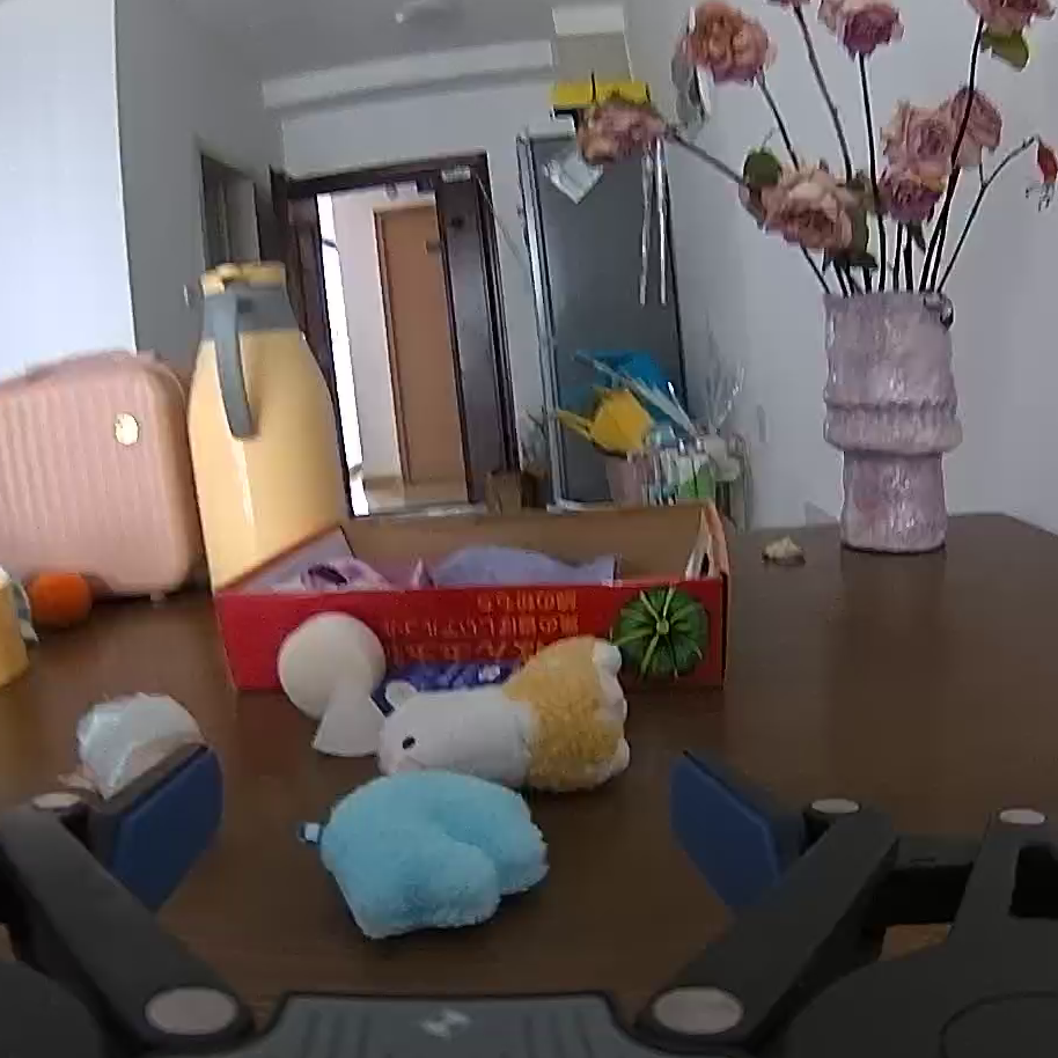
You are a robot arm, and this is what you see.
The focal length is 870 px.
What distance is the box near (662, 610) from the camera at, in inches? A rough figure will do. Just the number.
19
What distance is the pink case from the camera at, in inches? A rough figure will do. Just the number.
32
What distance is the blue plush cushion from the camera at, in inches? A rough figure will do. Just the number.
12
